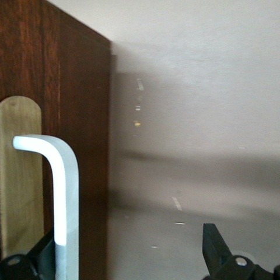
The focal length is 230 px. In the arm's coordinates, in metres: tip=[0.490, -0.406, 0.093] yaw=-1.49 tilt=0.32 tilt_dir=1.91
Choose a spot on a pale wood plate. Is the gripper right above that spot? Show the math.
Pale wood plate: at (18, 175)
Spot straight below the gripper: (169, 182)
Gap right in the picture ≈ -0.059 m
Gap up in the picture ≈ 0.048 m
Picture right, in the arm's axes = (cos(yaw), sin(yaw)) = (cos(-1.49), sin(-1.49)) = (0.081, -0.997)
Picture up, in the arm's axes = (-sin(yaw), cos(yaw)) = (0.997, 0.081)
Move = gap right · picture right + gap up · picture up = -0.059 · (0.081, -0.997) + 0.048 · (0.997, 0.081) = (0.043, 0.063) m
New position = tip + move = (0.490, -0.406) + (0.043, 0.063) = (0.533, -0.343) m
Length of the move = √(0.043² + 0.063²) = 0.076 m
Lined up (within 0.02 m)? 0.076 ≥ 0.02, so no
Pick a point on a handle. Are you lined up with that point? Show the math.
Handle: at (63, 198)
Spot straight below the gripper: (169, 182)
Gap right in the picture ≈ -0.022 m
Gap up in the picture ≈ 0.041 m (as if seen from straight overhead; perspective puts the point's pixel below the landing spot)
Picture right, in the arm's axes = (cos(yaw), sin(yaw)) = (cos(-1.49), sin(-1.49)) = (0.081, -0.997)
Picture up, in the arm's axes = (-sin(yaw), cos(yaw)) = (0.997, 0.081)
Move = gap right · picture right + gap up · picture up = -0.022 · (0.081, -0.997) + 0.041 · (0.997, 0.081) = (0.039, 0.025) m
New position = tip + move = (0.490, -0.406) + (0.039, 0.025) = (0.529, -0.381) m
Length of the move = √(0.039² + 0.025²) = 0.046 m
Lined up (within 0.02 m)? 0.046 ≥ 0.02, so no
